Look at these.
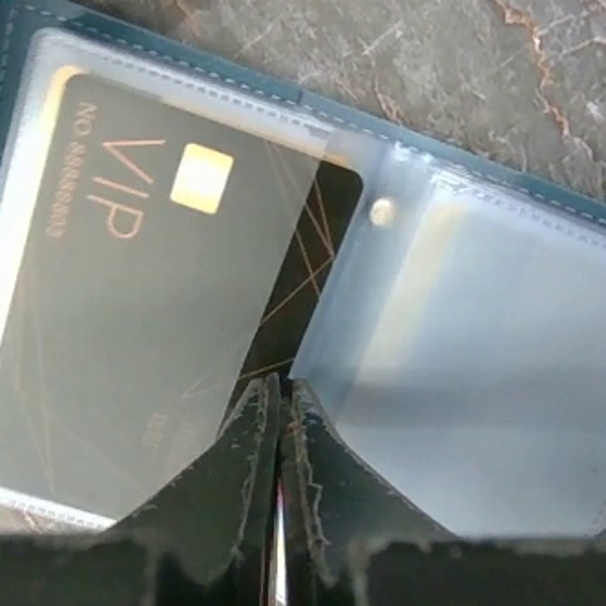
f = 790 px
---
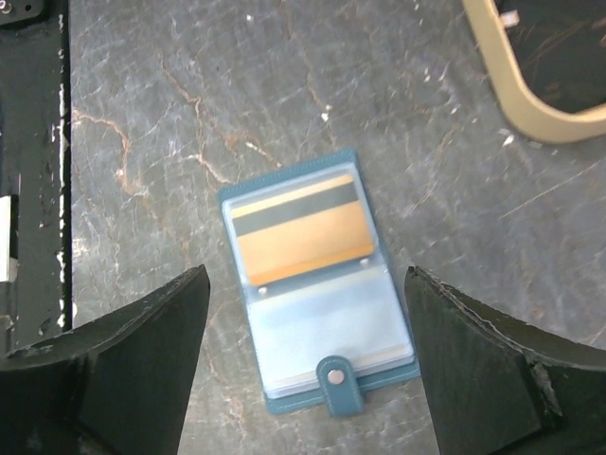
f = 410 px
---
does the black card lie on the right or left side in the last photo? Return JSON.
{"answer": "right"}
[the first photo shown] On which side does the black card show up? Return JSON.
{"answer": "left"}
